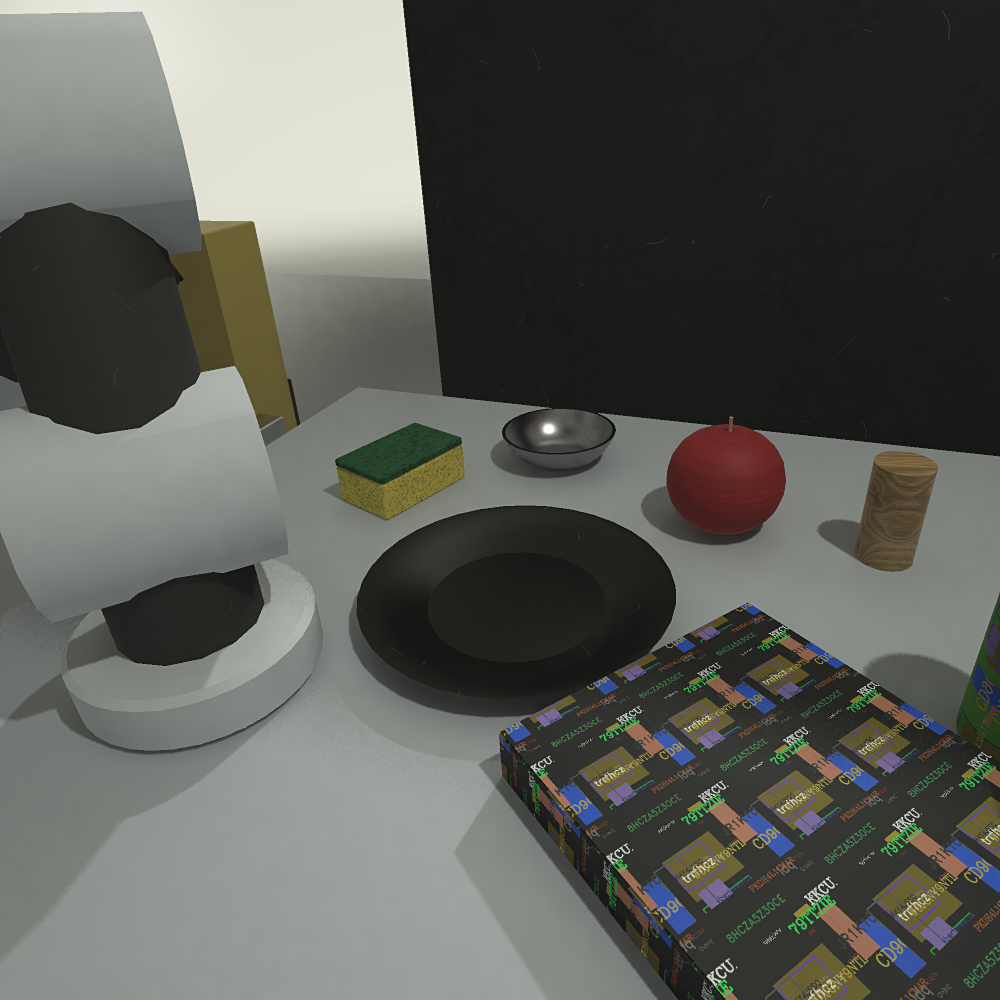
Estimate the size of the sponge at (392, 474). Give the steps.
Physical size ≈ 10.6 cm
Opposite edges: (342, 498), (461, 443)
Size in the image = √((461 - 342)² + (498 - 443)²) = 131 px
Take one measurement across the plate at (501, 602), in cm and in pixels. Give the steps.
Physical size ≈ 19.3 cm
Opposite edges: (357, 602), (675, 602)
Size in the image = 675 - 357 = 318 px
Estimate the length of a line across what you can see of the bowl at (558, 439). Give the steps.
Physical size ≈ 9.4 cm
Opposite edges: (504, 439), (612, 439)
Size in the image = 612 - 504 = 108 px
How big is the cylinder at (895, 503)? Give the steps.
Physical size ≈ 7.7 cm
Opposite edges: (879, 569), (908, 452)
Size in the image = √((908 - 879)² + (569 - 452)²) = 121 px
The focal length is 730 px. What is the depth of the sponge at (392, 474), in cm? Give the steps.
Distance from the camera = focal length · physical size / size in the image = 730 · 10.6 / 131 = 59.1 cm
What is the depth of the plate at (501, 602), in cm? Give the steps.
Distance from the camera = focal length · physical size / size in the image = 730 · 19.3 / 318 = 44.3 cm
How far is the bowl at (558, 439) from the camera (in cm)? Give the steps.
Distance from the camera = focal length · physical size / size in the image = 730 · 9.4 / 108 = 63.5 cm
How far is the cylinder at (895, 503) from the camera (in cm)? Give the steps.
Distance from the camera = focal length · physical size / size in the image = 730 · 7.7 / 121 = 46.5 cm
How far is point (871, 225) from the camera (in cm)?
74.4
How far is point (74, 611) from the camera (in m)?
0.347
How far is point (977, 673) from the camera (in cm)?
33.5
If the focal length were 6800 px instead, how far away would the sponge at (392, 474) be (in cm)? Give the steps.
Distance from the camera = focal length · physical size / size in the image = 6800 · 10.6 / 131 = 550.2 cm
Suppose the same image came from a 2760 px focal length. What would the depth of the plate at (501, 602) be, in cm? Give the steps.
Distance from the camera = focal length · physical size / size in the image = 2760 · 19.3 / 318 = 167.5 cm
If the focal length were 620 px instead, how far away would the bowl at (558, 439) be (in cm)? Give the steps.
Distance from the camera = focal length · physical size / size in the image = 620 · 9.4 / 108 = 54.0 cm
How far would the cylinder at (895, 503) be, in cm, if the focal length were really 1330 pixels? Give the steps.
Distance from the camera = focal length · physical size / size in the image = 1330 · 7.7 / 121 = 84.6 cm
